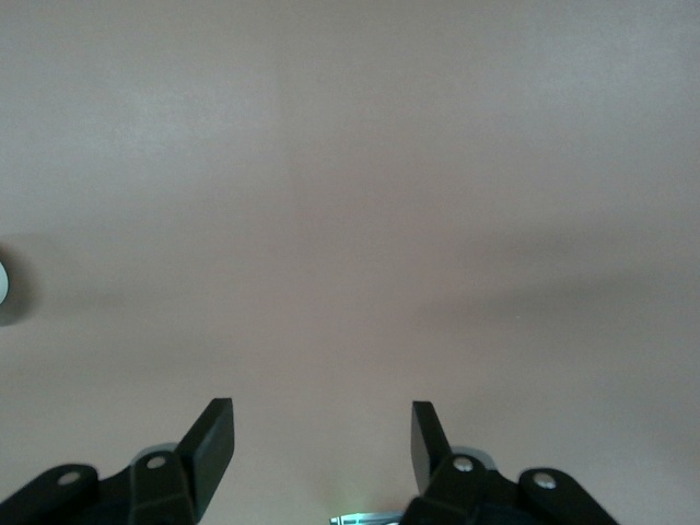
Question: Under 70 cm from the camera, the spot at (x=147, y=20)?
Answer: yes

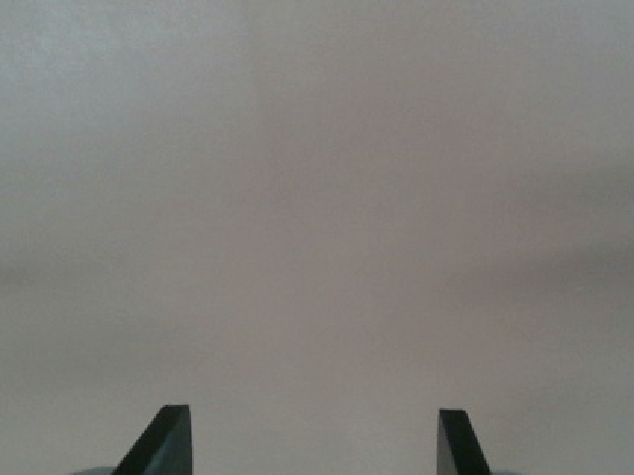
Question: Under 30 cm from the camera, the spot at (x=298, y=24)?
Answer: no

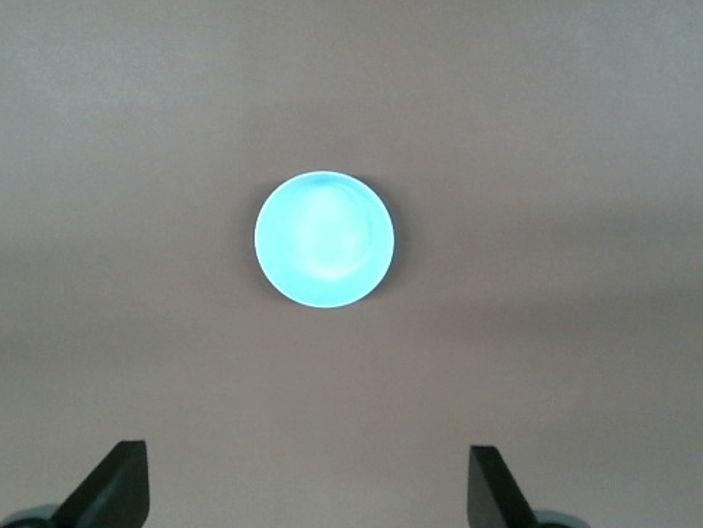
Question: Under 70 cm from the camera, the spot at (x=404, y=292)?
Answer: yes

